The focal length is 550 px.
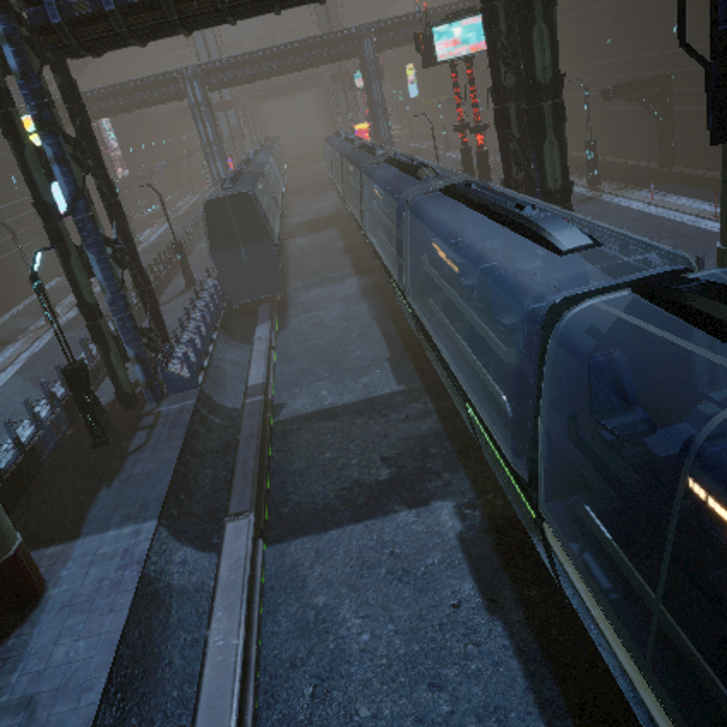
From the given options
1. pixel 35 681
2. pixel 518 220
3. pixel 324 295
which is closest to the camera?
pixel 518 220

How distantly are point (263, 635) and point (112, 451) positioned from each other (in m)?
7.35

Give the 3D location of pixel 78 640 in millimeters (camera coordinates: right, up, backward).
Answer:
(-4879, -4649, -9810)

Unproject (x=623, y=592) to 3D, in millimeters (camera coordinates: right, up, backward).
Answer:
(3038, -2637, -6870)

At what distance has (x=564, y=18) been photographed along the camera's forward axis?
3518 cm

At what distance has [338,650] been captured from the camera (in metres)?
9.90

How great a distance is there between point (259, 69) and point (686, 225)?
3204cm

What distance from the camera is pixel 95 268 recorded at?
49.6 feet

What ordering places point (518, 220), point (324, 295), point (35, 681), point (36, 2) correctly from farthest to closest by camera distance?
1. point (324, 295)
2. point (36, 2)
3. point (35, 681)
4. point (518, 220)

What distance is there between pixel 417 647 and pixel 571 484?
4062 millimetres

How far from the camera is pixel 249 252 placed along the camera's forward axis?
75.7 feet

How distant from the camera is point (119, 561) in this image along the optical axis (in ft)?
37.1

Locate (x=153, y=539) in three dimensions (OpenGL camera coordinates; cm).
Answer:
(-439, -359, -1179)

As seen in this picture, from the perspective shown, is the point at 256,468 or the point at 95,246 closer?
the point at 256,468

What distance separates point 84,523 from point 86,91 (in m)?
38.4

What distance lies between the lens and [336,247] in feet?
111

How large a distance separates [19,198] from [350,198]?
81.6ft

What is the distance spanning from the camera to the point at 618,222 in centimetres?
2315

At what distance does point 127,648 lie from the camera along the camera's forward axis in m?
9.72

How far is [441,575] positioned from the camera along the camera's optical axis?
10776 millimetres

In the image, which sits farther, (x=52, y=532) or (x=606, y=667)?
(x=52, y=532)

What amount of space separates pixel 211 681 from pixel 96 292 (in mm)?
28633

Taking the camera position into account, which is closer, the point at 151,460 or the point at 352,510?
the point at 352,510
